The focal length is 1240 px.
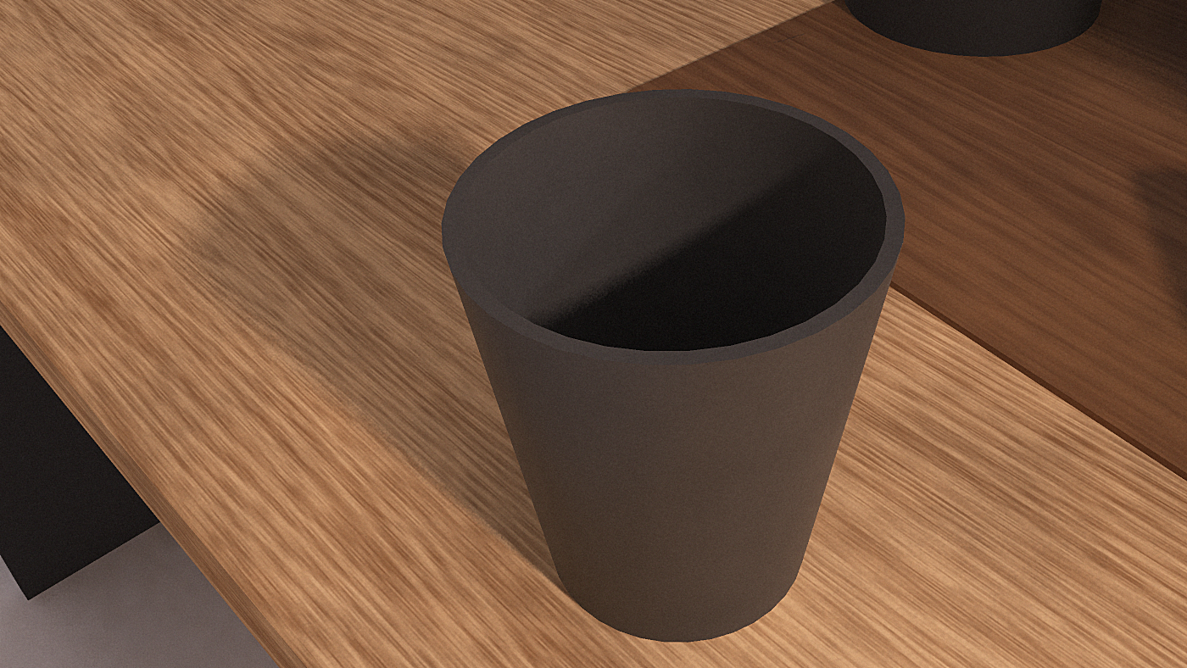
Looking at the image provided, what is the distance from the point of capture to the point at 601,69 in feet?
1.374

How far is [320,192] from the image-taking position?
0.374 metres

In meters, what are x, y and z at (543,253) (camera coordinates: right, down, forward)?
(-0.010, -0.016, 0.244)

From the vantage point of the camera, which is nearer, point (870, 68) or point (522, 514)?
point (522, 514)

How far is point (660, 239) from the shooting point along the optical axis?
0.835 feet

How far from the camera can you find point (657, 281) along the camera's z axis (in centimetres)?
26.0

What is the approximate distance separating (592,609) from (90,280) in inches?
7.29

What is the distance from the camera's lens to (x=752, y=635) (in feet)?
0.814

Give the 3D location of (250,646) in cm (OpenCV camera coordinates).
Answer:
(-38.4, 35.0, 138.6)

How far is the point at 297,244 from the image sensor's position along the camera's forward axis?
35.5cm

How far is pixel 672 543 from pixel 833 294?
5.6 cm

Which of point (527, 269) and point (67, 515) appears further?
point (67, 515)

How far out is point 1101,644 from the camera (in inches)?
9.52

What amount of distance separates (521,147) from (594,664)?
10.2cm

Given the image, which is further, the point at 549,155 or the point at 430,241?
the point at 430,241

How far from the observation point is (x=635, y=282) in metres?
0.259

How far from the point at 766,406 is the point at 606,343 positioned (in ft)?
0.250

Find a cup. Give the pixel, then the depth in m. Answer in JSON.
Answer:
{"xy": [675, 263], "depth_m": 0.257}
